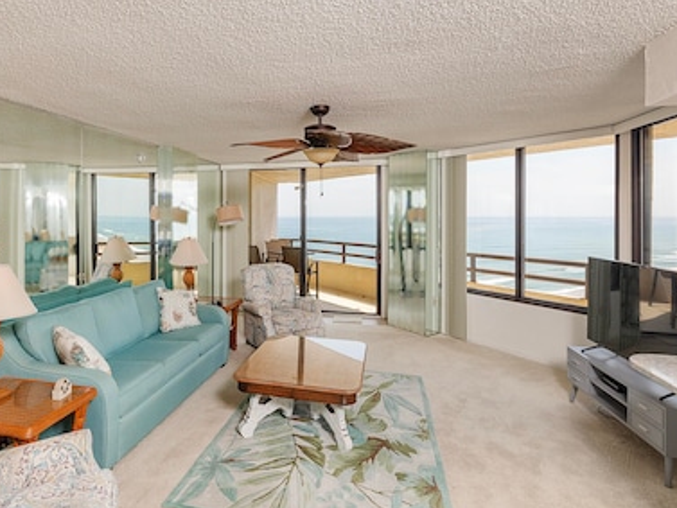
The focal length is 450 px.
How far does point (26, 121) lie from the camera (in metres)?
3.06

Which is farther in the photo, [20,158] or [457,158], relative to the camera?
[457,158]

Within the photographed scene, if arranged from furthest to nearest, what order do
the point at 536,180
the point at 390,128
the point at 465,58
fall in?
the point at 536,180
the point at 390,128
the point at 465,58

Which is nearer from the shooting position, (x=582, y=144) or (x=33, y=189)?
(x=33, y=189)

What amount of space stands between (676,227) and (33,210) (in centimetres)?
504

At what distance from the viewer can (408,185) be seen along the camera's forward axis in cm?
618

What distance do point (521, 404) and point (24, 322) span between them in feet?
12.5

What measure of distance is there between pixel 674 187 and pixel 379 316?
12.5 ft

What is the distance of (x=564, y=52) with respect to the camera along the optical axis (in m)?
2.42

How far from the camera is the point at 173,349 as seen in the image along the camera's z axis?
355cm

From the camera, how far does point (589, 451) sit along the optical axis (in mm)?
3379

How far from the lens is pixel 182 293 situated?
14.2ft

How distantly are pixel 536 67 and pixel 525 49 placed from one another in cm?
36

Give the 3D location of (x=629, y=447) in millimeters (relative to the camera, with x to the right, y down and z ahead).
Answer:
(1836, 1230, 3461)

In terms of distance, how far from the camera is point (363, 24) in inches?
74.1

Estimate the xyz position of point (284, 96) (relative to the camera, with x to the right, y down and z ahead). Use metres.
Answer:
(-0.39, -1.09, 2.96)

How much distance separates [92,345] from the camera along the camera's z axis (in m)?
2.96

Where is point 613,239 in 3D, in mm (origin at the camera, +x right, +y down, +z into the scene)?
(2581, -189, 4887)

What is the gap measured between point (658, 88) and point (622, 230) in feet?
8.85

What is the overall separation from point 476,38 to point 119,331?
323 centimetres

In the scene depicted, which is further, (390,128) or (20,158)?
(390,128)

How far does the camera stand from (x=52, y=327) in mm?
2822

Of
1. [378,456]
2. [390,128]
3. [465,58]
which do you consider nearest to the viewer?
[465,58]
